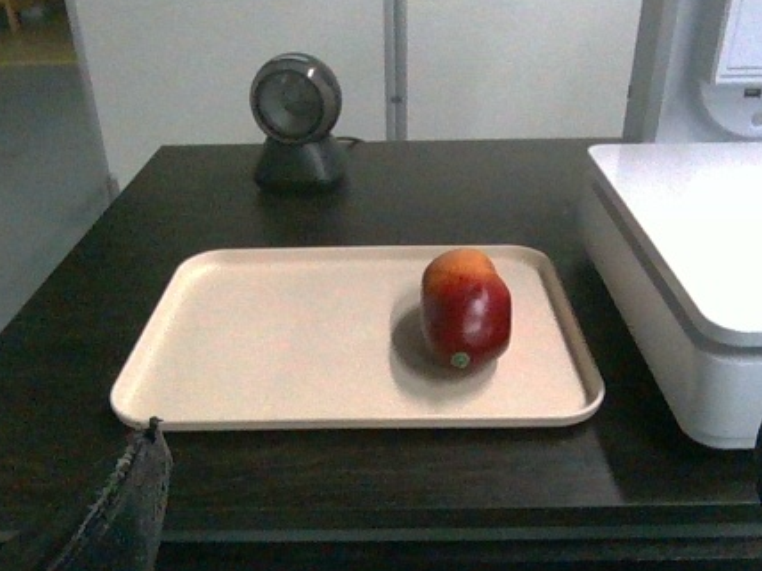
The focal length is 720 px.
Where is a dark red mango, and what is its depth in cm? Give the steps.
Position in the image: (463, 306)
Endpoints: (422, 310), (511, 310)
Size in the image = 511 - 422 = 89 px
Physical size ≈ 5.6 cm
Distance = focal length · physical size / size in the image = 720 · 5.6 / 89 = 45.3 cm
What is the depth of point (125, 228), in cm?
67.2
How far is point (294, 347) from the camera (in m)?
0.494
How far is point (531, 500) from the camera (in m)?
0.370
